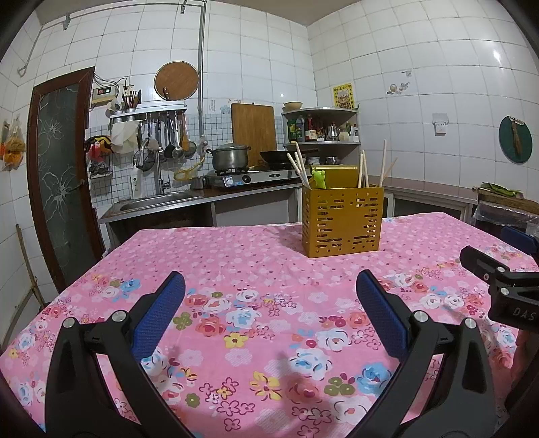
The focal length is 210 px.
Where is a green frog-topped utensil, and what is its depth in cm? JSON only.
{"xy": [318, 179], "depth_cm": 33.9}
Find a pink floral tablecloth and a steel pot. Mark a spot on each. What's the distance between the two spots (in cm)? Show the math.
Pink floral tablecloth: pixel (256, 266), depth: about 35.4 cm
Steel pot: pixel (231, 157), depth: about 128.2 cm
Gap in the image plane: about 50.7 cm
Depth gap = 128.2 - 35.4 = 92.8 cm
Straight-line distance = sqrt(gap in the image plane^2 + depth gap^2) = sqrt(50.7^2 + 92.8^2) = 105.7 cm
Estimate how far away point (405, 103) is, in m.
1.30
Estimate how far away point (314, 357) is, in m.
0.17
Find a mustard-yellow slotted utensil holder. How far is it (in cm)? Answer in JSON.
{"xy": [342, 221], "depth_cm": 36.4}
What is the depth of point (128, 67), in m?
1.02
